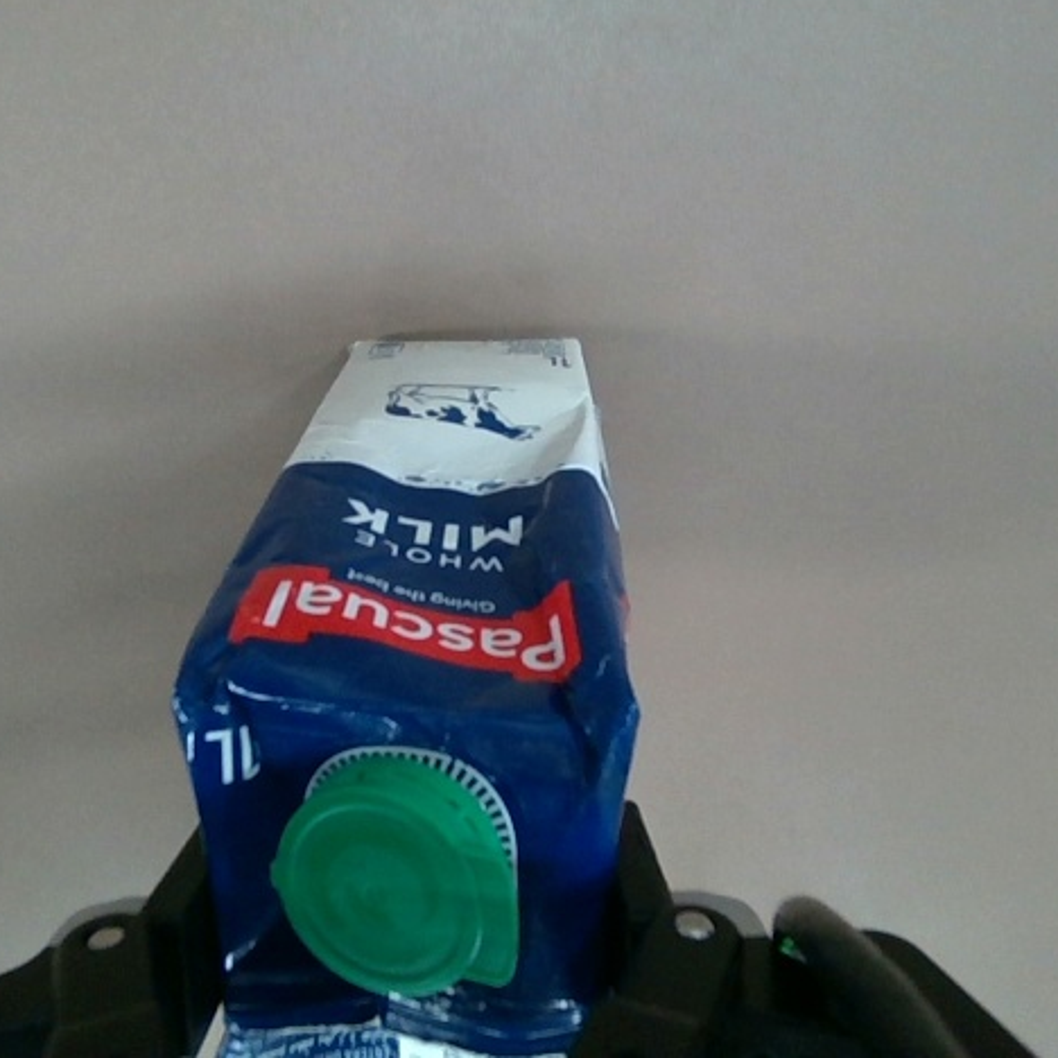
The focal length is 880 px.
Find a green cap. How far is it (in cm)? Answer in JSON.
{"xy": [401, 878], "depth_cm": 11.1}
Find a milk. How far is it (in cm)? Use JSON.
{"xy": [428, 720], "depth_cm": 11.0}
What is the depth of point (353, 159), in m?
0.269
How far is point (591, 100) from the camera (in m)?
0.263
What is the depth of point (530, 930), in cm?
11.7
